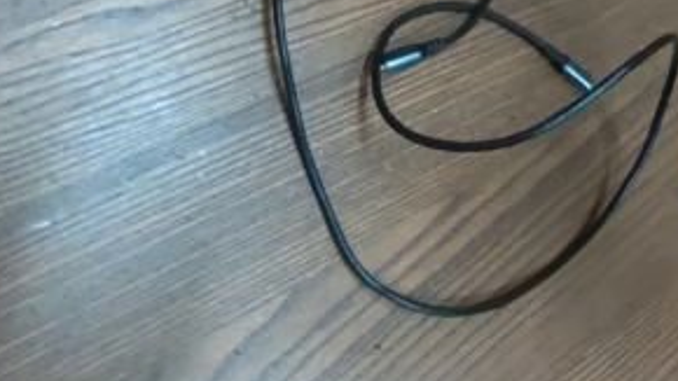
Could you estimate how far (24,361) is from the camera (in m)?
0.334

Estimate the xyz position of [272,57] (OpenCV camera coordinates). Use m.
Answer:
(-0.033, -0.067, 0.378)

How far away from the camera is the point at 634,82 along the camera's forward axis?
465 millimetres

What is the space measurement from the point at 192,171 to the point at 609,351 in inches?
10.41

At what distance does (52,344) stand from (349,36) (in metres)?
0.203

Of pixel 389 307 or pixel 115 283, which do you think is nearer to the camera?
pixel 115 283

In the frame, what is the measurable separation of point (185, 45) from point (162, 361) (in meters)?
0.147

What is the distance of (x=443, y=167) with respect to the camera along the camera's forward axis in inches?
16.22

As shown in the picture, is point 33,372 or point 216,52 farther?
point 216,52

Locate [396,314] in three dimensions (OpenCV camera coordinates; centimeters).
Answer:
(3.0, 6.3, 39.9)

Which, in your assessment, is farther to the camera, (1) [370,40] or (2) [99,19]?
(1) [370,40]

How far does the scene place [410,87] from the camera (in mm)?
406

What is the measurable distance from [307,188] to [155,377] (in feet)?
0.368

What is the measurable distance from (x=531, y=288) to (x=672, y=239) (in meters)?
0.110

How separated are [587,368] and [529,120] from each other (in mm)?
147

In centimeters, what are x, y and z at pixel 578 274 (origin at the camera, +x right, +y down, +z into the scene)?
(13.9, 4.8, 44.3)

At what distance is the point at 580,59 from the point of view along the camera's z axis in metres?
0.450

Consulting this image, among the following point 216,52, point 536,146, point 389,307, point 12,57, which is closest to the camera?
point 12,57

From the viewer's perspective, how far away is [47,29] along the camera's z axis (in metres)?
0.340

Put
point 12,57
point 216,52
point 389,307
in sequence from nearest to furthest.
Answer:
point 12,57 → point 216,52 → point 389,307

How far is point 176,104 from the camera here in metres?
0.360

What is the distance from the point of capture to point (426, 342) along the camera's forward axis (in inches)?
15.94

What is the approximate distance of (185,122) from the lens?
0.361 meters
